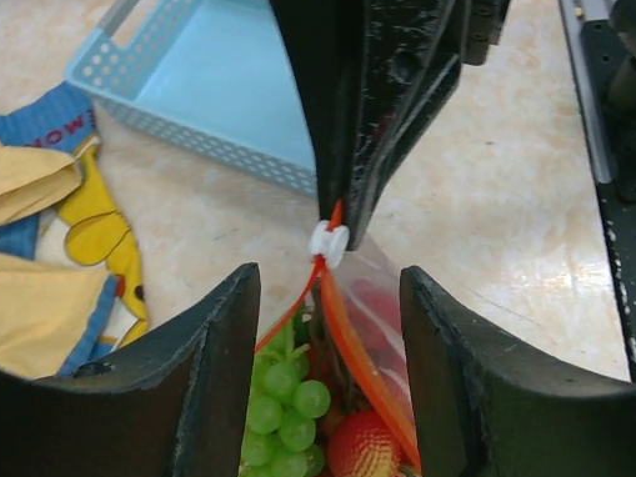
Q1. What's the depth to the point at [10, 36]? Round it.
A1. About 60 centimetres from the camera.

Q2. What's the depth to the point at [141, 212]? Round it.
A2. About 48 centimetres from the camera.

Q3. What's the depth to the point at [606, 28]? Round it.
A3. About 46 centimetres from the camera.

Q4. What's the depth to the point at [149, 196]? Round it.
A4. About 48 centimetres from the camera.

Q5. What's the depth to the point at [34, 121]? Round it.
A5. About 53 centimetres from the camera.

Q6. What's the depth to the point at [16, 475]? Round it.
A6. About 4 centimetres from the camera.

